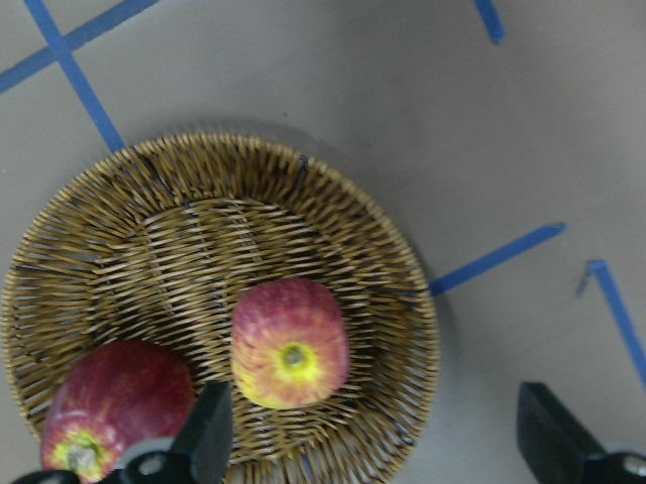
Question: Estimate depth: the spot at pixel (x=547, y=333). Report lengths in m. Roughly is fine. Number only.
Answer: 0.32

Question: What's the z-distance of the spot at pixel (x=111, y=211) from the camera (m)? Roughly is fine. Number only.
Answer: 0.29

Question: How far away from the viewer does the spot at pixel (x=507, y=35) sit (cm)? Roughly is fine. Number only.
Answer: 29

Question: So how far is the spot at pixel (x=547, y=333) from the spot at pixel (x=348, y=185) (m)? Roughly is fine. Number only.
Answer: 0.18

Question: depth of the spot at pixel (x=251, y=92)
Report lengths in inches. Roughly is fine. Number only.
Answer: 12

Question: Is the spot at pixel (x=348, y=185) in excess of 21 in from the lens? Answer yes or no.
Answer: No

